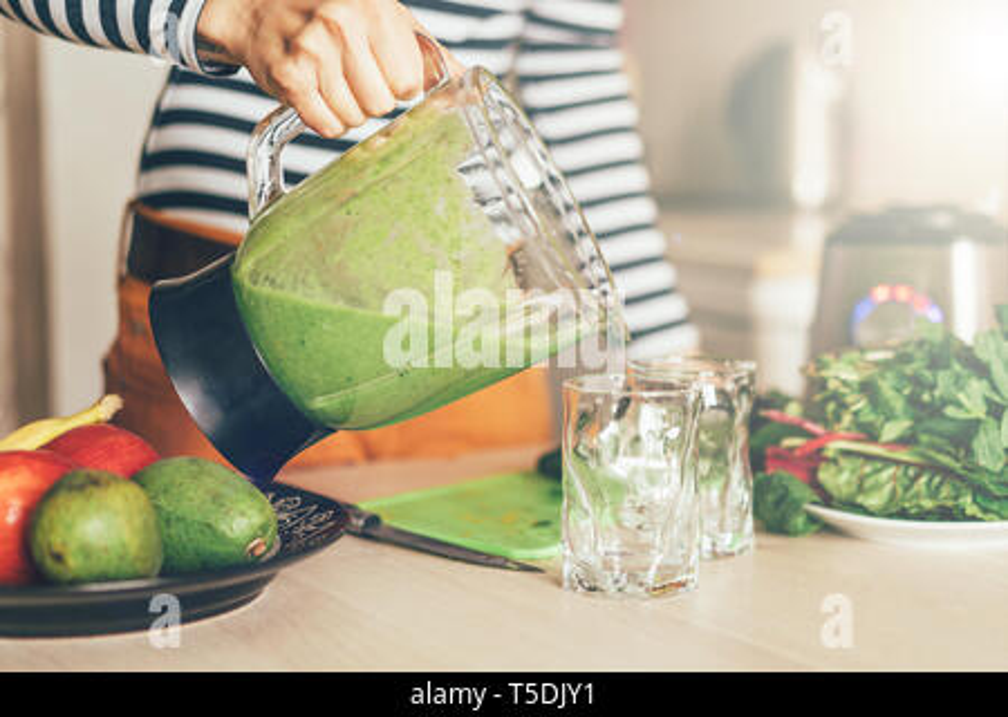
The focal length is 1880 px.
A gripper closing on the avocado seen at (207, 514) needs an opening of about 8 centimeters.
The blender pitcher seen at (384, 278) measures 17 centimeters across.
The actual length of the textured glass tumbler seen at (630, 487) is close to 12 centimeters.
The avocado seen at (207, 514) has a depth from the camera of 93 centimeters.
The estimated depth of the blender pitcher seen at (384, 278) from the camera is 94 centimeters.
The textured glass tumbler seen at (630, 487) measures 7 centimeters across.
